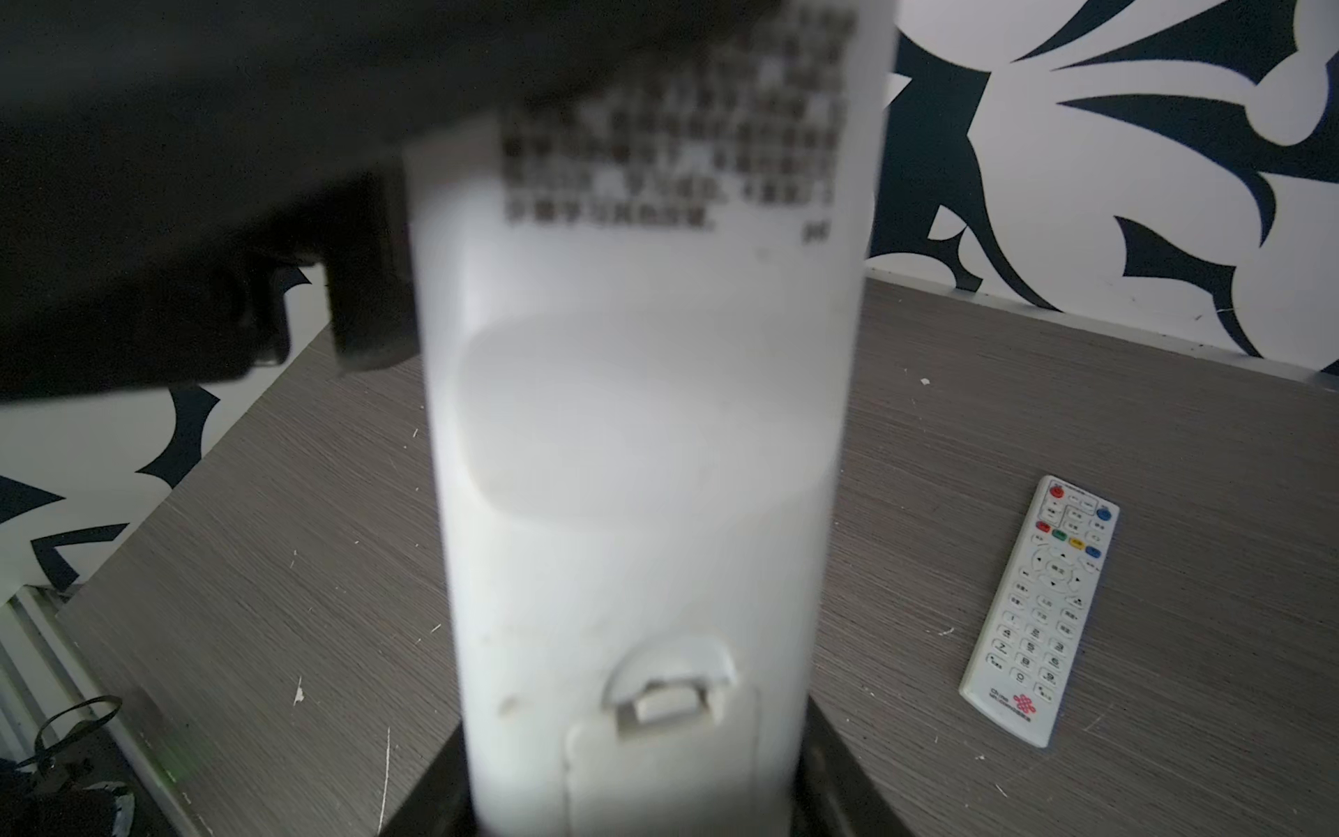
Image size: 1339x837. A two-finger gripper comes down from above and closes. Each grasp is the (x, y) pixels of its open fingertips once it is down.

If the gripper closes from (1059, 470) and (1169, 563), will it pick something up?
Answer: No

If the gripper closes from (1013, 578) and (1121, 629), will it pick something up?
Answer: No

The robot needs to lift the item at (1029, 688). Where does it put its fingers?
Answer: [[981, 571], [1090, 633]]

